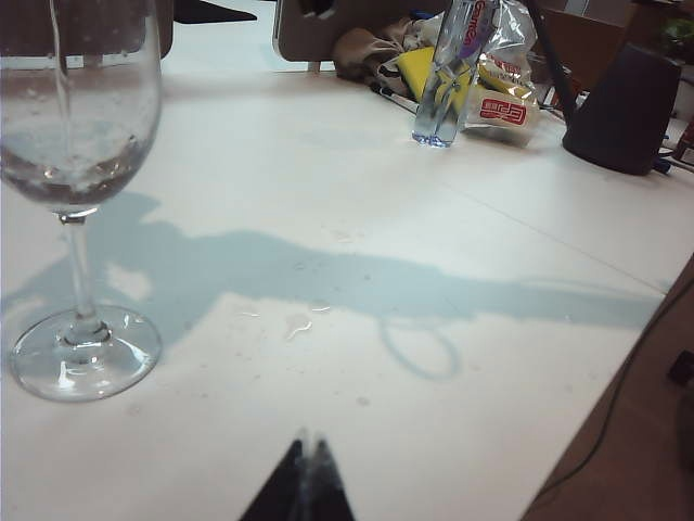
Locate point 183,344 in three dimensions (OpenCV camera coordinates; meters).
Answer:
(-0.102, 0.049, 0.293)

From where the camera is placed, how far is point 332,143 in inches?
24.79

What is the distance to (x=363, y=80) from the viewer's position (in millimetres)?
924

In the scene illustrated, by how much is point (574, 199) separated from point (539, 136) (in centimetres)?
26.9

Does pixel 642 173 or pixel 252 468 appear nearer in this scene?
pixel 252 468

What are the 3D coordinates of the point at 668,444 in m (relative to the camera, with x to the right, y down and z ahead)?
(0.757, 0.443, 1.196)

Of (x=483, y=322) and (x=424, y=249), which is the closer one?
(x=483, y=322)

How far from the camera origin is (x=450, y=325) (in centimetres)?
36.0

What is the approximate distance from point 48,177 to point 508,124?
2.315ft

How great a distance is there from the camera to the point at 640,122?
75.1cm

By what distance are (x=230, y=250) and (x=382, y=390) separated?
17.0 cm

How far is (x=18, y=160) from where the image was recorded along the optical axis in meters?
0.19

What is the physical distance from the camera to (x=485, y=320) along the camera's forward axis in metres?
0.37

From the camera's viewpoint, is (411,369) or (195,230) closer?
(411,369)

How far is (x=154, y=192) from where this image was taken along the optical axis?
1.432ft

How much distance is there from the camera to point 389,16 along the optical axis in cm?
94.2

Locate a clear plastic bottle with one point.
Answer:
[450, 76]

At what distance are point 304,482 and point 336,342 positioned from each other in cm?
23.2
